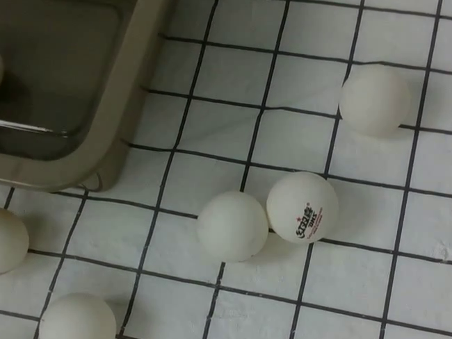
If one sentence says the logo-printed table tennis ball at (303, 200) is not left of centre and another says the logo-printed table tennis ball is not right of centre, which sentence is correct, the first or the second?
The first
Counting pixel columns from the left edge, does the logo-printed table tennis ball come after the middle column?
Yes
